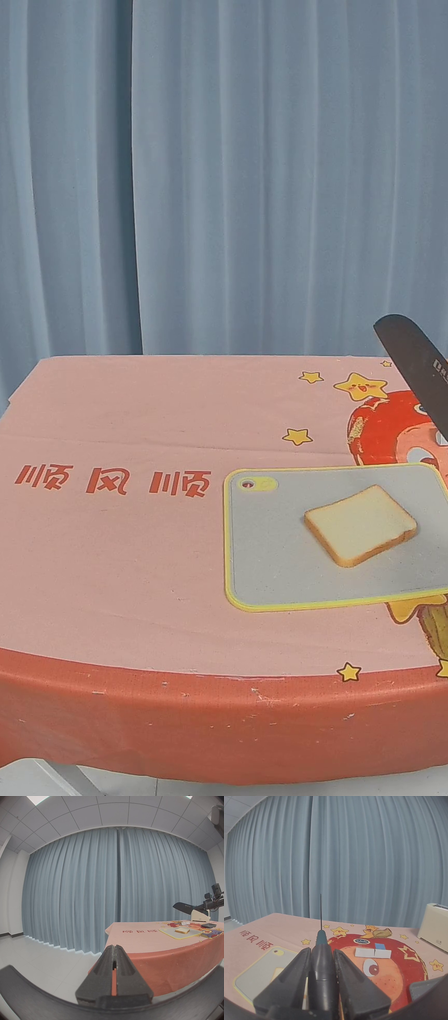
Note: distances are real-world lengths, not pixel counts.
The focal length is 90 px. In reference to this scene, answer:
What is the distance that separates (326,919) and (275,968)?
898mm

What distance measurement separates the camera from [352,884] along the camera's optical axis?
0.945 meters

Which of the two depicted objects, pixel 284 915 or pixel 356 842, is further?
pixel 356 842

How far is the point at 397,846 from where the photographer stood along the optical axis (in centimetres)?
75.4

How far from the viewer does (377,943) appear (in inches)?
13.56

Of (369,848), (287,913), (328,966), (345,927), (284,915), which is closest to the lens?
(328,966)

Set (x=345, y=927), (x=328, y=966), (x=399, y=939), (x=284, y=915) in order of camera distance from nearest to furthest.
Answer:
1. (x=328, y=966)
2. (x=399, y=939)
3. (x=345, y=927)
4. (x=284, y=915)

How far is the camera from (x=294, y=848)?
92.6 centimetres

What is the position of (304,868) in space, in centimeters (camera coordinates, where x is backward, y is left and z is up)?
(-95.3, 35.6, 46.0)

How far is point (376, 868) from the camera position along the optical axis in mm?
857

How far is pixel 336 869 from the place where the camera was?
0.963 m

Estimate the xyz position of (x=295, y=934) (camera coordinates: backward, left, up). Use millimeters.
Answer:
(-382, 180, -120)

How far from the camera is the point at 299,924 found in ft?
1.565

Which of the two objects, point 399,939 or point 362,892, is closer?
point 399,939

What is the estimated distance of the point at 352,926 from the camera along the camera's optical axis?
48.5cm

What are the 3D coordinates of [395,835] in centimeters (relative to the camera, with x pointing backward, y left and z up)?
(-71.9, -66.8, 75.0)

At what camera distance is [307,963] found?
0.215 feet

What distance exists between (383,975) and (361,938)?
0.595ft

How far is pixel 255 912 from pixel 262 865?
0.897 meters

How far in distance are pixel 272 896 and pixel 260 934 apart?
1.087 metres

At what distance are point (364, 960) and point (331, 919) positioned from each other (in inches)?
33.00

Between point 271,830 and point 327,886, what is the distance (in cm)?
128.2

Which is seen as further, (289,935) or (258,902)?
(258,902)
